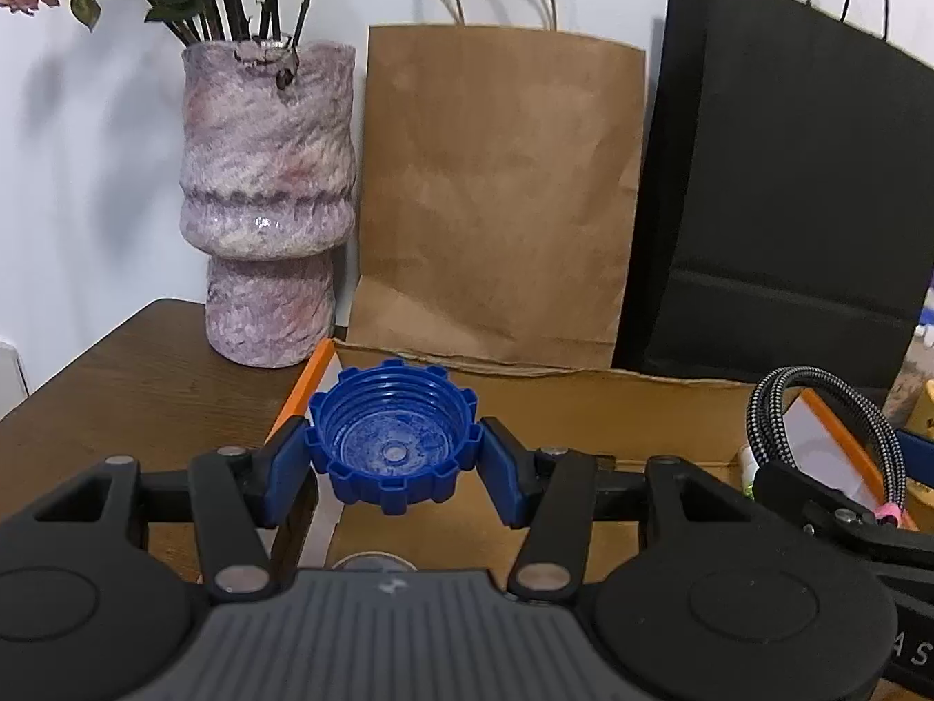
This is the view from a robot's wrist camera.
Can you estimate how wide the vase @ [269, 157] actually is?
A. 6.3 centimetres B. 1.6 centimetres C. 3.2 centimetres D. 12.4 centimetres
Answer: D
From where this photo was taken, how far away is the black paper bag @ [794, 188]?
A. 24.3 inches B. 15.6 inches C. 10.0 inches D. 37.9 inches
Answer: C
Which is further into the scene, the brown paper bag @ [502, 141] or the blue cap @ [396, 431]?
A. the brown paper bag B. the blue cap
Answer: A
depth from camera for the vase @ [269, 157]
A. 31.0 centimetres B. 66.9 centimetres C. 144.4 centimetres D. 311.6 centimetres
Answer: A
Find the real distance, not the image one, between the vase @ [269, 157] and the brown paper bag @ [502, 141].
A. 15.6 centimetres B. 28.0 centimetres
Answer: A
